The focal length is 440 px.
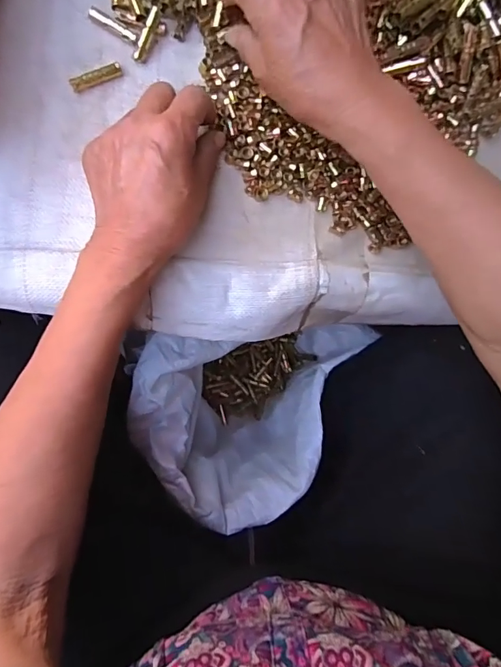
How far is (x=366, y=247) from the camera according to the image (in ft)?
1.180

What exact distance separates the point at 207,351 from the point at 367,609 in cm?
25.8

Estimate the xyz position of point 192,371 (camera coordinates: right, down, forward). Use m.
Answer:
(-0.072, 0.044, 0.534)

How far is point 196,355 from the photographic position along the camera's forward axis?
1.504ft

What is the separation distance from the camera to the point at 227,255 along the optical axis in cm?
32.6

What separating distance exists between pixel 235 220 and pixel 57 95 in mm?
163

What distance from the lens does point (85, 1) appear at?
31.3 centimetres

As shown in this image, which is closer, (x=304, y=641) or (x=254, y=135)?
(x=304, y=641)

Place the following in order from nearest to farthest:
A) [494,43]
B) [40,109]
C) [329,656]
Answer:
[329,656] → [40,109] → [494,43]

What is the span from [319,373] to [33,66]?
42.6 centimetres

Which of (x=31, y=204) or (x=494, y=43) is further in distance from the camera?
(x=494, y=43)

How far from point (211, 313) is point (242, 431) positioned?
365 mm

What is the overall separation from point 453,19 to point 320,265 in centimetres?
22.8

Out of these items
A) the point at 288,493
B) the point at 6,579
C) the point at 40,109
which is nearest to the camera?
the point at 6,579

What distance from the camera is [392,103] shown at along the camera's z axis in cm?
26.7

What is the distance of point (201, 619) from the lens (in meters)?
0.354

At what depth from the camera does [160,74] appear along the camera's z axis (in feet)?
1.061

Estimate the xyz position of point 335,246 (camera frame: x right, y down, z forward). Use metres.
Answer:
(0.067, -0.072, 0.352)

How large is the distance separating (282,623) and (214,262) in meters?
0.243

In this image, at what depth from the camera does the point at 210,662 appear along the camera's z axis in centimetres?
26.9

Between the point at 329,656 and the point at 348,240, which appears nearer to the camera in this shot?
the point at 329,656

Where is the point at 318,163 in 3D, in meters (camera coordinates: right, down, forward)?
(0.052, -0.134, 0.335)

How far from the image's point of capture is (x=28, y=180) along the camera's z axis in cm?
29.9
